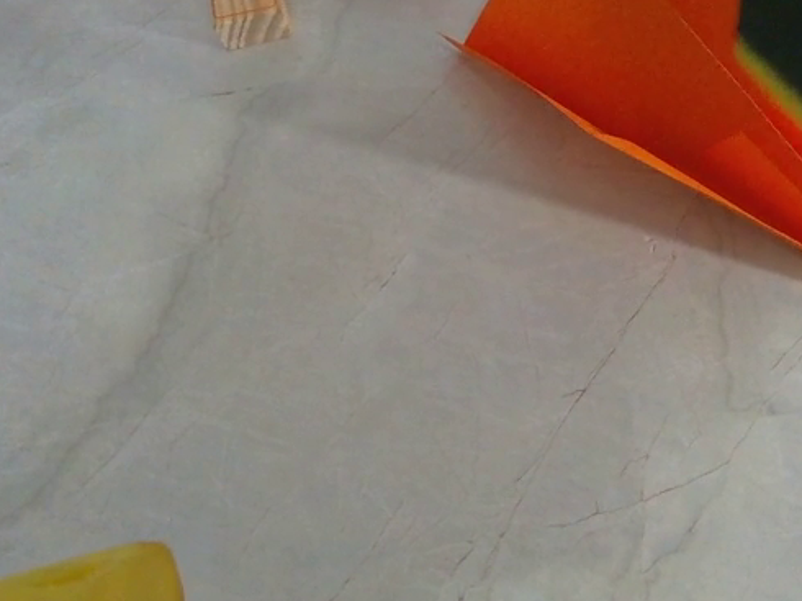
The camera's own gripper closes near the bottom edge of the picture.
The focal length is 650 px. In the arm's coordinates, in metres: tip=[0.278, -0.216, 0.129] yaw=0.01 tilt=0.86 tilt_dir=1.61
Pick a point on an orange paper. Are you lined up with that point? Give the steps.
Orange paper: at (619, 27)
Going straight down, the gripper lands at: (511, 593)
Offset right in the image ≈ 0.043 m
Offset up in the image ≈ 0.187 m
Image right, in the arm's axes = (cos(yaw), sin(yaw)) = (cos(0.01), sin(0.01)) = (1.000, 0.010)
Image up, in the arm's axes = (-sin(yaw), cos(yaw)) = (-0.010, 1.000)
Move = offset right × image right + offset up × image up = 0.043 × (1.000, 0.010) + 0.187 × (-0.010, 1.000) = (0.041, 0.187) m
Target = tip + move = (0.278, -0.216) + (0.041, 0.187) = (0.319, -0.029) m
Distance to move = √(0.041² + 0.187²) = 0.191 m
Lined up (within 0.02 m)? 0.191 ≥ 0.02, so no
